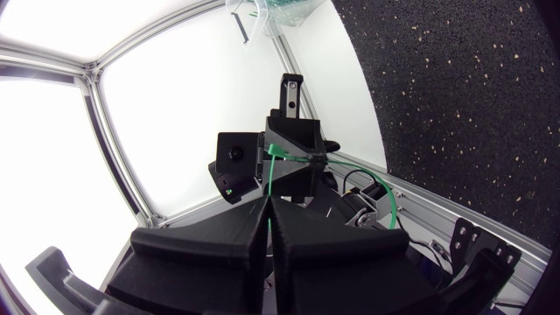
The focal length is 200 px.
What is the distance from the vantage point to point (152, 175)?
2.212 feet

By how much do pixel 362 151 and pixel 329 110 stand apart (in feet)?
0.57

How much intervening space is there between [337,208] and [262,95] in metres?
0.48

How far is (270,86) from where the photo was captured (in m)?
0.71

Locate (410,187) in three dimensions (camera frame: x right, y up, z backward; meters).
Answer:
(0.289, -0.083, -0.334)

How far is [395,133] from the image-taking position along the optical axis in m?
0.34

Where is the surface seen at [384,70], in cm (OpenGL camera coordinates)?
(20.3, 13.9, -29.7)

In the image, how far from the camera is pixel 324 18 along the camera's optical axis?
0.39 meters

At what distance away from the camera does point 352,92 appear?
1.463 ft

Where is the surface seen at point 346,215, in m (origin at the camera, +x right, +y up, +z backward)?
(0.157, -0.143, -0.379)

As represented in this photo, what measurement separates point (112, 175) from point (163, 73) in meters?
0.43

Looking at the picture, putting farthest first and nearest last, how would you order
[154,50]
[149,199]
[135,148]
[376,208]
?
[149,199], [135,148], [154,50], [376,208]

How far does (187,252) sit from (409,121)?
375 millimetres

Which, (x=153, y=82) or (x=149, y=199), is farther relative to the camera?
(x=149, y=199)

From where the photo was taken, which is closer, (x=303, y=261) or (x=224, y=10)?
(x=303, y=261)

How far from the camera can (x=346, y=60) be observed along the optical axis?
16.04 inches

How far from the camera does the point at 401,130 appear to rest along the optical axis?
1.063 feet

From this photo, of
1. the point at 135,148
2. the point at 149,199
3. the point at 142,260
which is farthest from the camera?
the point at 149,199

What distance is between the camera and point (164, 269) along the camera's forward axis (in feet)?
0.11

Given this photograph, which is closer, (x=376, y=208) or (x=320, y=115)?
(x=376, y=208)

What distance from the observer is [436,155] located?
253 millimetres

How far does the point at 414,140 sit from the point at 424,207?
13.5 centimetres

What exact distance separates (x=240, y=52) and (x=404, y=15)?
58.6 cm
